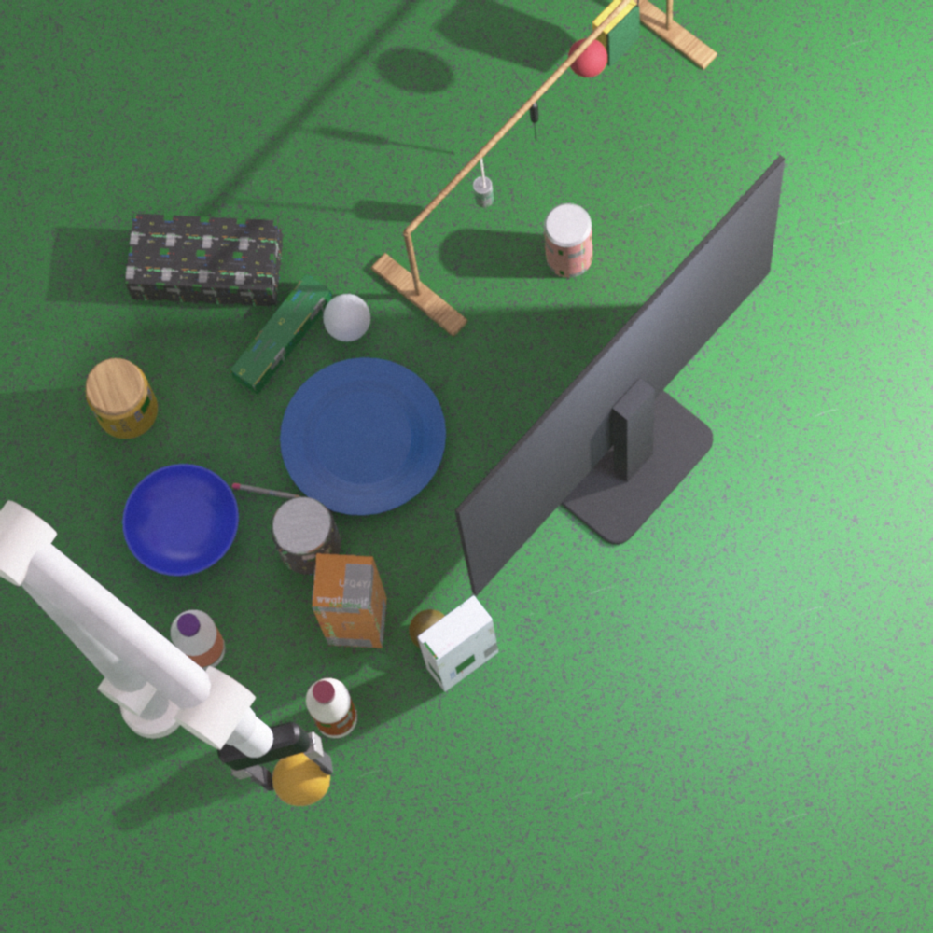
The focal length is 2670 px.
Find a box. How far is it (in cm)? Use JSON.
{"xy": [349, 600], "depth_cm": 348.1}
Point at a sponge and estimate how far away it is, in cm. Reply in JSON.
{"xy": [619, 30], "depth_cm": 375.5}
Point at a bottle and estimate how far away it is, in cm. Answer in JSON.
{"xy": [198, 638], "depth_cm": 357.5}
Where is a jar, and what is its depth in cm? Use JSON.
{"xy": [121, 398], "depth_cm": 369.3}
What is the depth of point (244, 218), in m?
3.815
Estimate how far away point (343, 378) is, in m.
3.787
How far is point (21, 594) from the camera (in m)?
3.729
